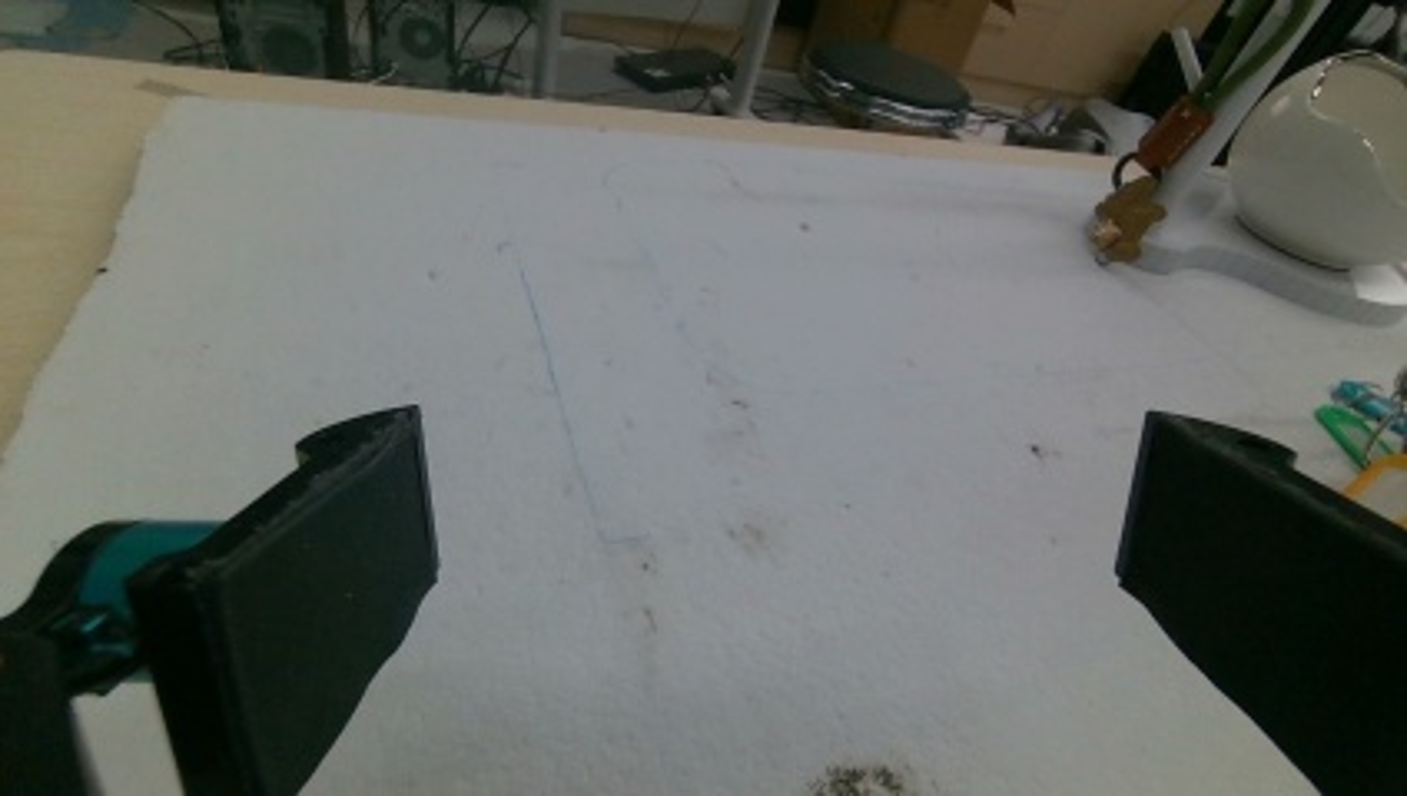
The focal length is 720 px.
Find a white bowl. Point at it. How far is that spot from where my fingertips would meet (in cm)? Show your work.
Where the fingertips would meet: at (765, 445), depth ≈ 11.4 cm
White bowl: at (1315, 164), depth ≈ 41.7 cm
Forward = object depth - fingertip depth = 41.7 - 11.4 = 30.3 cm
Right of the fingertips ≈ 34.7 cm
Down from the fingertips ≈ -14.4 cm
Straight-line distance = √(forward² + right² + down²) = √(30.3² + 34.7² + (-14.4)²) = 48.3 cm
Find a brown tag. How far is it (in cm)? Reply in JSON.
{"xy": [1186, 124], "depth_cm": 38.1}
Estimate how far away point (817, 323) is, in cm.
29.8
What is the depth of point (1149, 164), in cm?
40.0
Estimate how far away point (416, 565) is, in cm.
8.3
